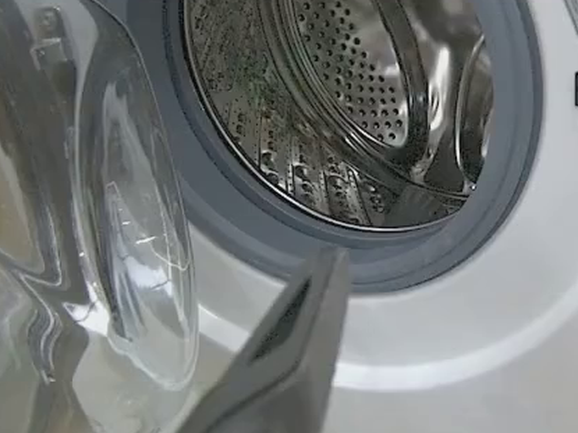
### Range to the surface at <415, 284> (centimeters)?
The z-distance from the camera to the surface at <415, 284> is 51.9 cm.

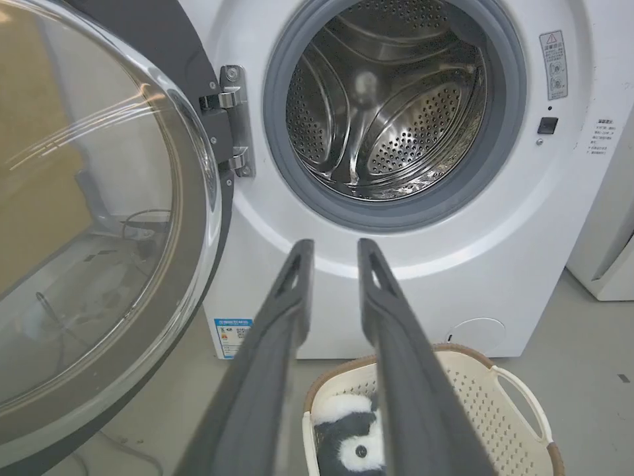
### Range to the surface at <265, 270> (centimeters)?
The z-distance from the camera to the surface at <265, 270> is 52.8 cm.

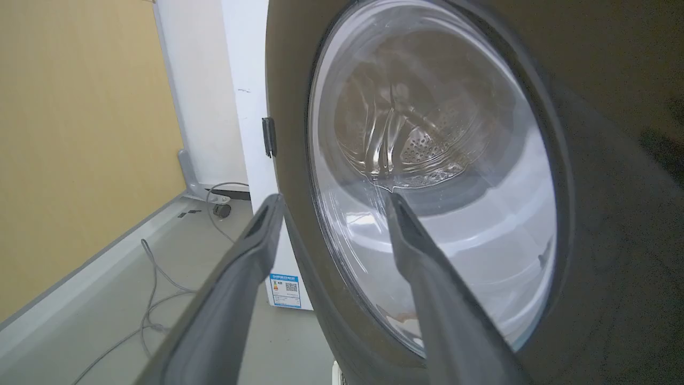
### Range to the surface at <89, 140> (centimeters)?
The z-distance from the camera to the surface at <89, 140> is 70.8 cm.

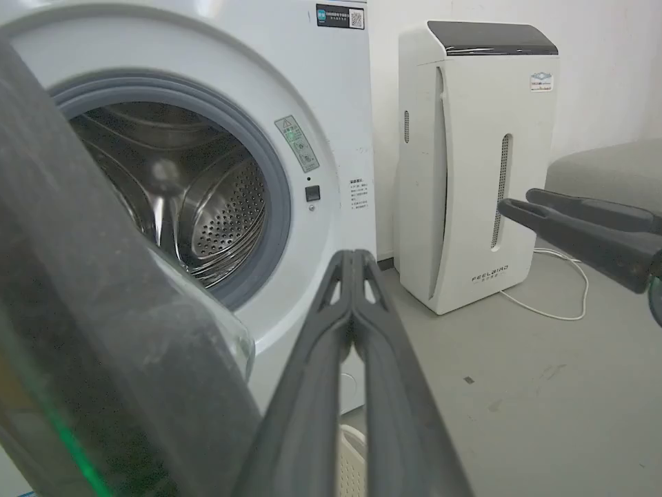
### Range to the surface at <523, 264> (centimeters)?
The z-distance from the camera to the surface at <523, 264> is 99.9 cm.

